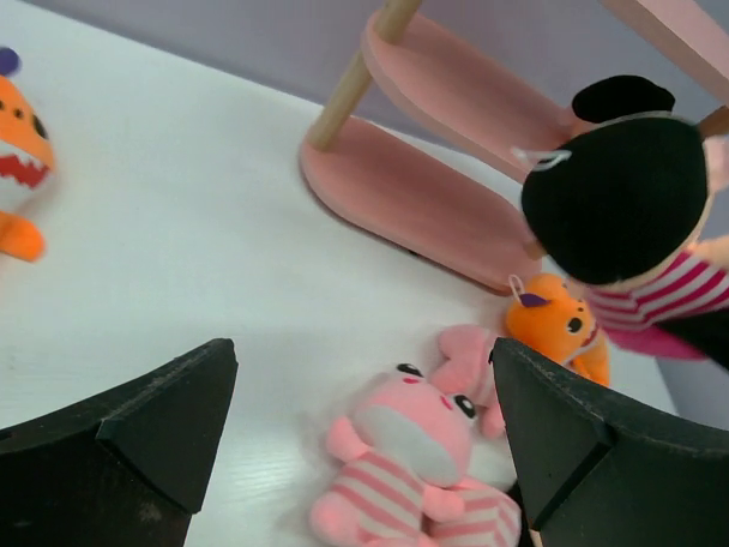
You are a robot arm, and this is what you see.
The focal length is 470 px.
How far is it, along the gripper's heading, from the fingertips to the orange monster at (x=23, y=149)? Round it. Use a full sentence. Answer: The remaining forward travel before the fingers are even with the orange monster at (x=23, y=149) is 9 inches.
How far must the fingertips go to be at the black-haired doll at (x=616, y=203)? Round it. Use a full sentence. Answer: Measured at the fingertips, my distance to the black-haired doll at (x=616, y=203) is 8 inches.
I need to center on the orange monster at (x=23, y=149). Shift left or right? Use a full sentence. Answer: With respect to the fingers, the orange monster at (x=23, y=149) is located on the left.
